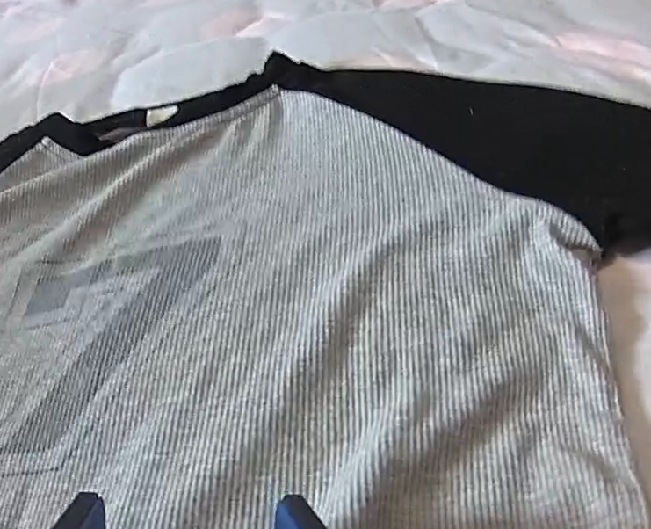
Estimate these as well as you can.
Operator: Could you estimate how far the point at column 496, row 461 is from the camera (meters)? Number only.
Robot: 0.185
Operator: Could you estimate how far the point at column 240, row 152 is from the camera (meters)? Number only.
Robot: 0.337
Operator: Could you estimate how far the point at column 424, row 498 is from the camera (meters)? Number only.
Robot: 0.178
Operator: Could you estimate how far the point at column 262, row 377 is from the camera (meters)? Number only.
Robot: 0.218
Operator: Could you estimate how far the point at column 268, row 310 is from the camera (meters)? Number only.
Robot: 0.244
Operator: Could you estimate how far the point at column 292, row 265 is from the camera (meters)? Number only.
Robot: 0.263
